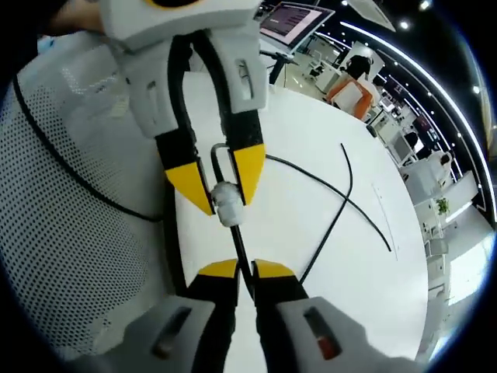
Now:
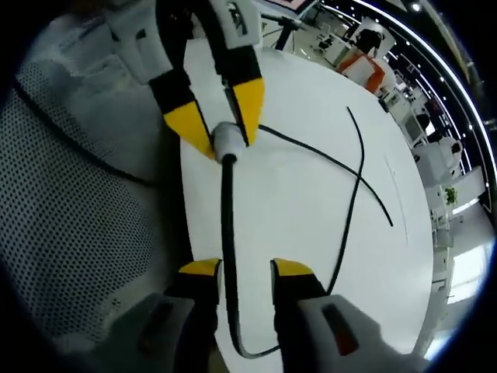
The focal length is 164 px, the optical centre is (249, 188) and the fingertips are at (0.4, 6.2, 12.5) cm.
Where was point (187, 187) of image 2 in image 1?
[181, 225]
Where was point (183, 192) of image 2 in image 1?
[177, 229]
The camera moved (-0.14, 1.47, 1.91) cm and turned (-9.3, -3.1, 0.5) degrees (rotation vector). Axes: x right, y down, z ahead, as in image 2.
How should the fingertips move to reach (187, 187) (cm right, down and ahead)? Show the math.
Same point in image 1: (181, 225)
Lens distortion: too large to triangulate
Depth by eye ≈ 18.6 cm
Right of the camera ≈ -7.3 cm
Down from the camera ≈ -0.1 cm
Offset = (right, down, depth) - fingertips = (-7.3, -0.1, 18.6) - (0.4, 6.2, 12.5) = (-7.7, -6.3, 6.1) cm
If I closed now, would that point be between the fingertips? no
